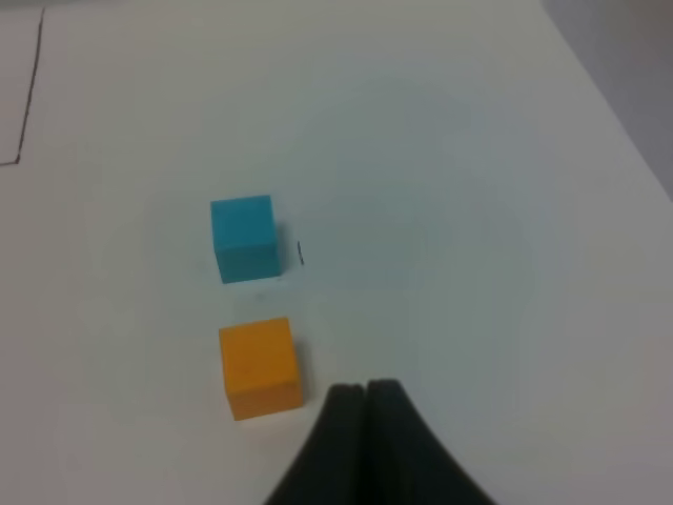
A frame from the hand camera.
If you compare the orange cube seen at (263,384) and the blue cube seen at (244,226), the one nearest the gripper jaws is the orange cube.
